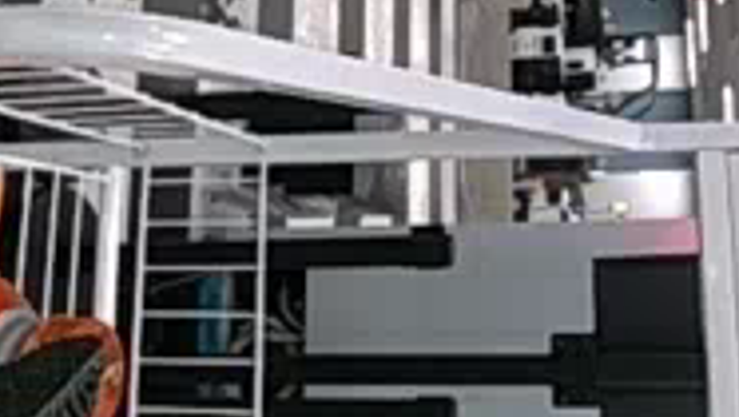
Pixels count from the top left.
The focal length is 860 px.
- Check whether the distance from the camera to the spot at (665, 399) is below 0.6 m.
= No
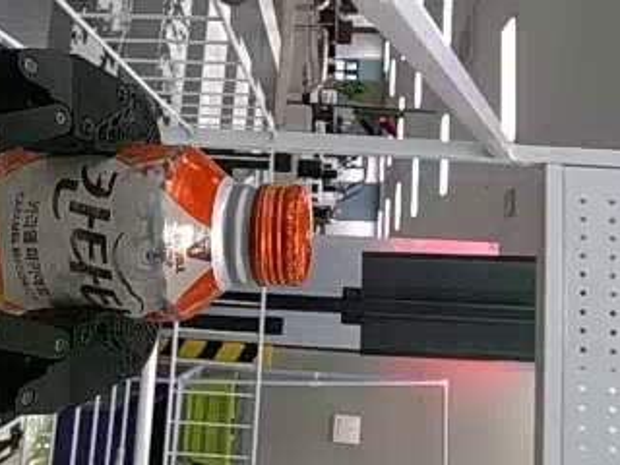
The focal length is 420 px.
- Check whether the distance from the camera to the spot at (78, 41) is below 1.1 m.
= No
